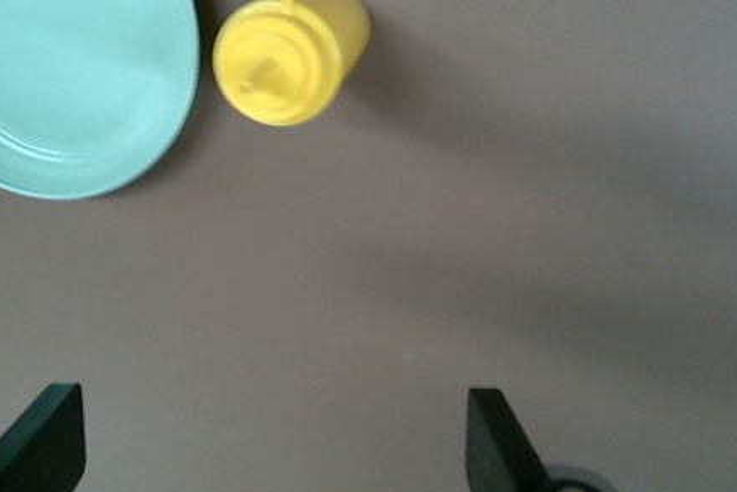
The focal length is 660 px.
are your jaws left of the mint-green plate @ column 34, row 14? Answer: nope
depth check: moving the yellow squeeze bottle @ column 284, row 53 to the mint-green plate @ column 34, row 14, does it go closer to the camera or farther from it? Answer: farther
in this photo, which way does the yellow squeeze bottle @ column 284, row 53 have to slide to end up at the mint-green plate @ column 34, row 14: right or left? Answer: left
